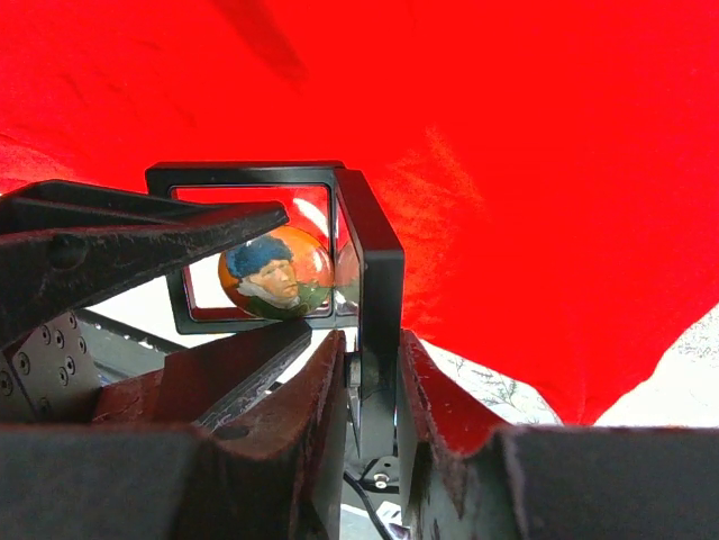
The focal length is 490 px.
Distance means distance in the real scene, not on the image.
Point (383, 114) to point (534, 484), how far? 9.9 inches
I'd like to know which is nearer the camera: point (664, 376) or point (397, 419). Point (397, 419)
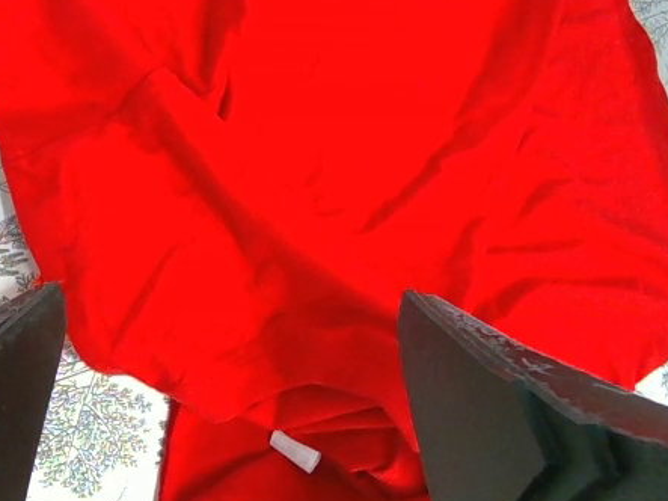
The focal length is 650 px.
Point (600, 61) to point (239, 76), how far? 11.5 inches
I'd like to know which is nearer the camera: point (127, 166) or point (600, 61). Point (127, 166)
